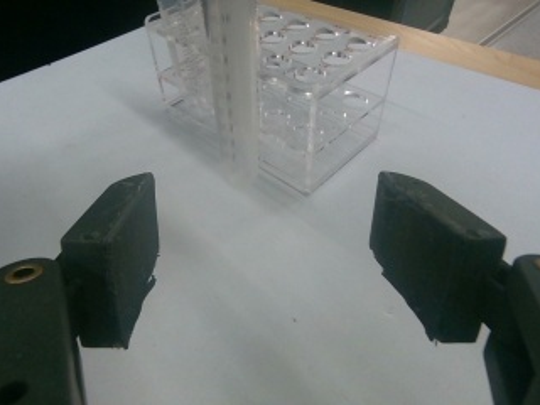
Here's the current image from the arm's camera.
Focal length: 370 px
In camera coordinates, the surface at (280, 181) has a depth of 24 centimetres.
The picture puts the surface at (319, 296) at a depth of 19 centimetres.
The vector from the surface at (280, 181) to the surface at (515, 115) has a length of 19 centimetres.
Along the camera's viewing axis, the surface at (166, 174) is 25 centimetres out.
